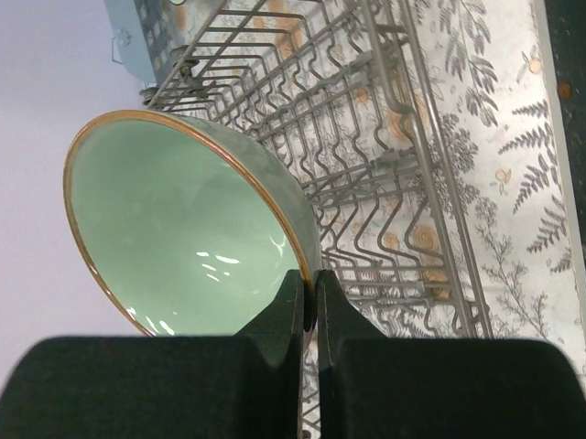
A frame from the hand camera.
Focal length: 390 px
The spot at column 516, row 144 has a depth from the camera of 10 in.
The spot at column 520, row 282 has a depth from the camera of 11 in.
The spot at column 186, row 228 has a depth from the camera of 8 in.
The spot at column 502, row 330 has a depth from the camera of 12 in.
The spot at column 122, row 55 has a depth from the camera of 21 in.
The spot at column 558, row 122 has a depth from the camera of 9 in.
